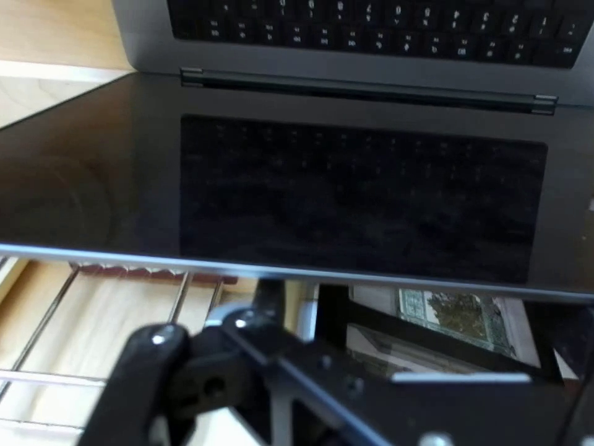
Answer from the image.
Could you tell me how far apart point x=572, y=417 and point x=28, y=100 really are? Give it in centimetres. Round it.
41 cm
Where along the depth axis is point x=28, y=100, counting from the camera? Give it in centimetres. Round it.
37 cm
Need the camera-distance difference: point x=49, y=361 minus point x=393, y=31. Give it in centimetres. Round it.
13 cm
